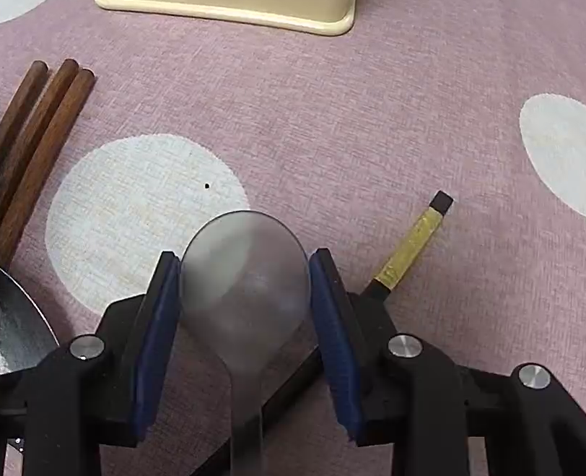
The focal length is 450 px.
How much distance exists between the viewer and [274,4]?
17.9 cm

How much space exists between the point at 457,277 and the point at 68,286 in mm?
124

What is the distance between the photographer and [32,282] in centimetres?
12.6

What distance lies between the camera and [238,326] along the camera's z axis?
0.116 meters

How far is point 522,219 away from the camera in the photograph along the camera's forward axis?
0.150m

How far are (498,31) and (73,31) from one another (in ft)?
0.730

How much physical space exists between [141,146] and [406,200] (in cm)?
9.7

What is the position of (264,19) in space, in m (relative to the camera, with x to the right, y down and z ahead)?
(-0.012, -0.098, 0.184)

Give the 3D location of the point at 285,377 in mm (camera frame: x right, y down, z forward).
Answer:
(-1, 40, 121)

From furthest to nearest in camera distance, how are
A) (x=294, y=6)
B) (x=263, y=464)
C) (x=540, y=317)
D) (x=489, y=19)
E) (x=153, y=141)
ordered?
(x=489, y=19)
(x=294, y=6)
(x=153, y=141)
(x=540, y=317)
(x=263, y=464)

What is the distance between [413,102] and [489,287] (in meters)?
0.081

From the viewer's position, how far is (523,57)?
193mm

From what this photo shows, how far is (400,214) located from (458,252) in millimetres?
24

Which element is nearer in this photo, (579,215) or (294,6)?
(579,215)

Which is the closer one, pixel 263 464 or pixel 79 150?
pixel 263 464

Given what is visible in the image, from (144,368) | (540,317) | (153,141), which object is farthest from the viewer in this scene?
(153,141)

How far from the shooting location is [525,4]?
0.720 feet

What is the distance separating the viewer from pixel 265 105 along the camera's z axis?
0.542ft

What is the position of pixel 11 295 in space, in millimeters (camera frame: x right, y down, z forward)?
(-77, 20, 106)

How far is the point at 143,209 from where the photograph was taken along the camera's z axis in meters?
0.141

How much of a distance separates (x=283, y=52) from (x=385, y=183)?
0.250 feet

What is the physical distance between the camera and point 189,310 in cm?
11.7
